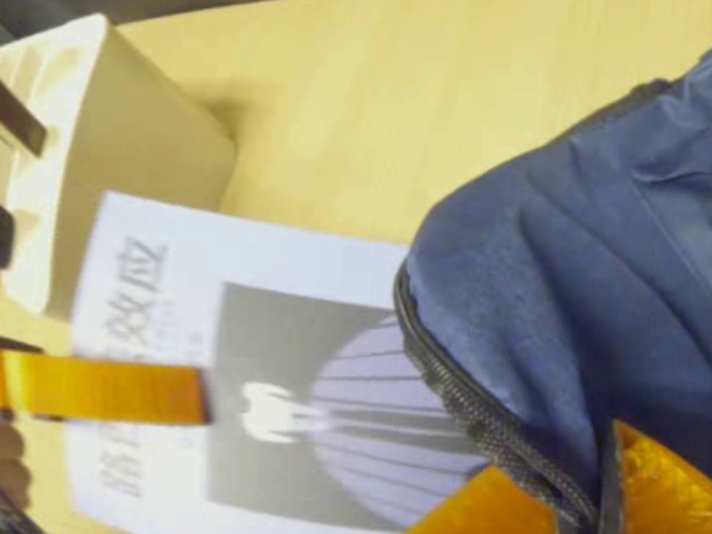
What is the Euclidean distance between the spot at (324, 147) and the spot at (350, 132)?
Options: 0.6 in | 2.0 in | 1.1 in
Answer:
1.1 in
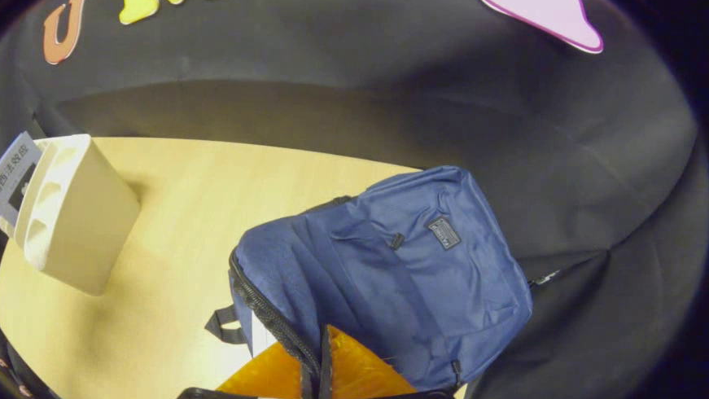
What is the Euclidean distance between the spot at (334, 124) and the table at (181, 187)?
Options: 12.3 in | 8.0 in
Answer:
12.3 in
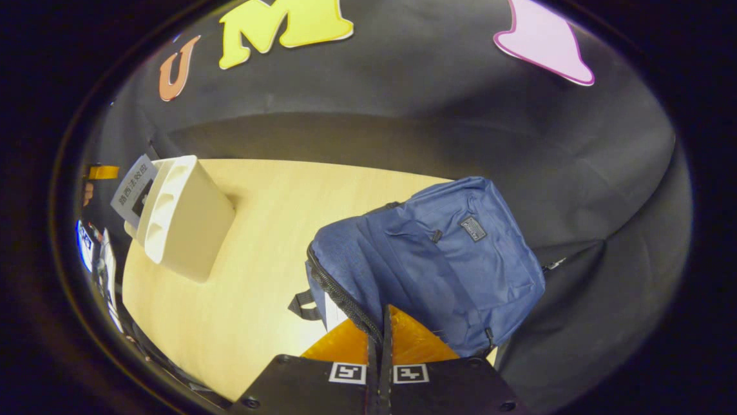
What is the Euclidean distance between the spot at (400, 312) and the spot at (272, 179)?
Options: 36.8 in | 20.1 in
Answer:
20.1 in
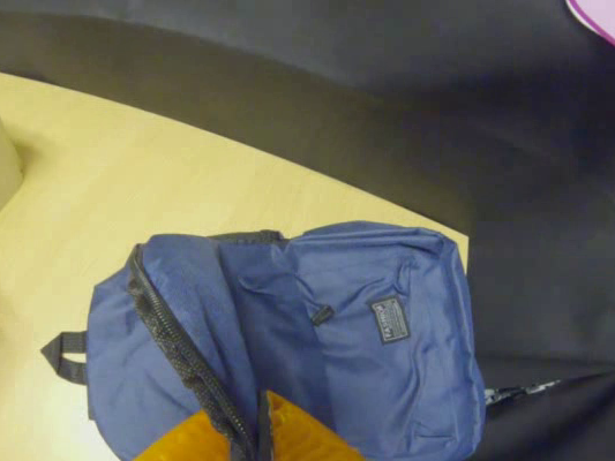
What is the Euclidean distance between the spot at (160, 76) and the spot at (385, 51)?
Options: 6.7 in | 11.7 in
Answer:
11.7 in
